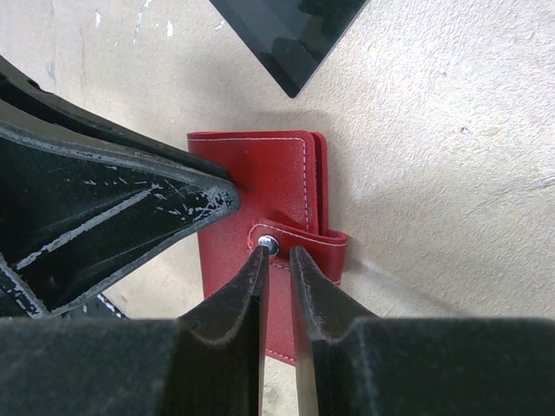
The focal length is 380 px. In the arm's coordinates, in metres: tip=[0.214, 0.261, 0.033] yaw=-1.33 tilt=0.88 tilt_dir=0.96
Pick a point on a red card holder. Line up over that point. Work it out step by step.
Red card holder: at (274, 160)
Spot straight below the gripper: (287, 248)
Error right in the image ≈ -0.007 m
Error up in the image ≈ 0.036 m
Image right, in the arm's axes = (cos(yaw), sin(yaw)) = (cos(-1.33), sin(-1.33)) = (0.238, -0.971)
Image up, in the arm's axes = (-sin(yaw), cos(yaw)) = (0.971, 0.238)
Move = error right × image right + error up × image up = -0.007 × (0.238, -0.971) + 0.036 × (0.971, 0.238) = (0.033, 0.015) m
Target = tip + move = (0.214, 0.261) + (0.033, 0.015) = (0.247, 0.276) m
Distance to move = √(0.033² + 0.015²) = 0.036 m
Lined up before moving (within 0.02 m)? 0.036 ≥ 0.02, so no
